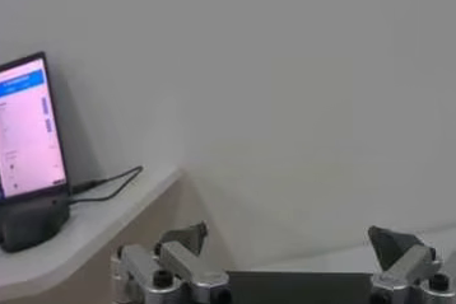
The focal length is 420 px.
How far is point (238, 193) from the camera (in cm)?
70.5
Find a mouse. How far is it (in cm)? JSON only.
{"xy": [32, 225], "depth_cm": 49.0}
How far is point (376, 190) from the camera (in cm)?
65.9
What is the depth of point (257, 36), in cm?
65.0
